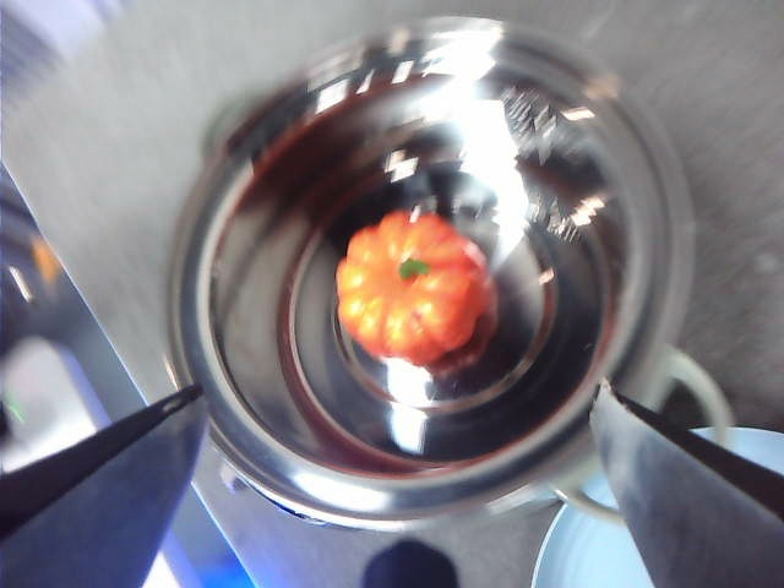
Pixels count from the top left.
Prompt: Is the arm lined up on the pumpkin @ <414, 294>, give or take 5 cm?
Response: Yes.

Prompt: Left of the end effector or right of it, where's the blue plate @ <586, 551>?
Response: Right.

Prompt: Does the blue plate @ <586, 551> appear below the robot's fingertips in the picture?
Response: Yes.

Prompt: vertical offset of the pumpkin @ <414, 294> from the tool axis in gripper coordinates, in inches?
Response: Down by 1 in.

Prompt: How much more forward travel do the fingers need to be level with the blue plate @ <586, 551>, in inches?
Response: Approximately 4 in.

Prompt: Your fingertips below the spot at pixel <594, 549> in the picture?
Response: No.

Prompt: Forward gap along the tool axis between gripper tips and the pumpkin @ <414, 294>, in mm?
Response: Approximately 137 mm.

